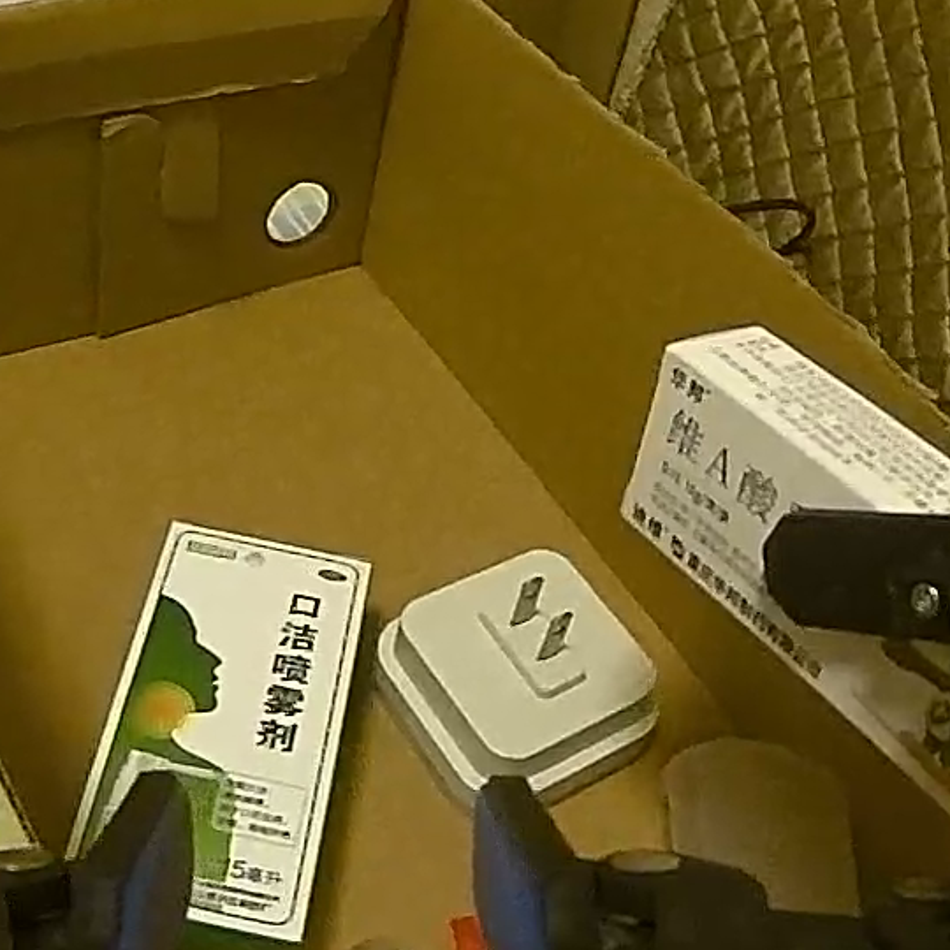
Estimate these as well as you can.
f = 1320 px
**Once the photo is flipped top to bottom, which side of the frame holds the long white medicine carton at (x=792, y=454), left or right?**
right

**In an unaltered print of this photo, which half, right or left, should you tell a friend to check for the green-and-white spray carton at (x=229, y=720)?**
left

